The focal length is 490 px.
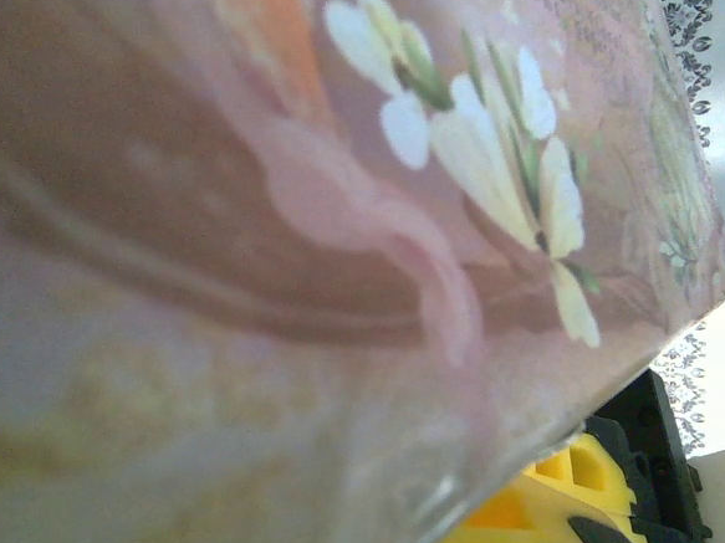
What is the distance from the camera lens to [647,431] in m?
0.15

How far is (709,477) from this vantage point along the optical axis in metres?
0.15

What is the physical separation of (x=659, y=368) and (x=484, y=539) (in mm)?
646

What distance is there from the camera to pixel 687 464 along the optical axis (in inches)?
5.86

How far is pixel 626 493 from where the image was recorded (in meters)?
0.13

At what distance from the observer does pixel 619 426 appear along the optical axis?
0.14m

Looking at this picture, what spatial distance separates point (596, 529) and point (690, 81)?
0.59m

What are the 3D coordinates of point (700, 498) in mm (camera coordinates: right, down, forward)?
(102, 68, 148)

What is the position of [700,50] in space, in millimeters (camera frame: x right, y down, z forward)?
(334, -219, 499)

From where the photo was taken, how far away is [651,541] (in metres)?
0.12

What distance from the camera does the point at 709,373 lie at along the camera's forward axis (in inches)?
22.39

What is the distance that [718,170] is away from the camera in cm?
51.7

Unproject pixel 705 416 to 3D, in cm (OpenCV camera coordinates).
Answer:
(40.5, 17.2, 58.4)

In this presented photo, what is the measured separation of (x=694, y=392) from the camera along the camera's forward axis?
22.94 inches
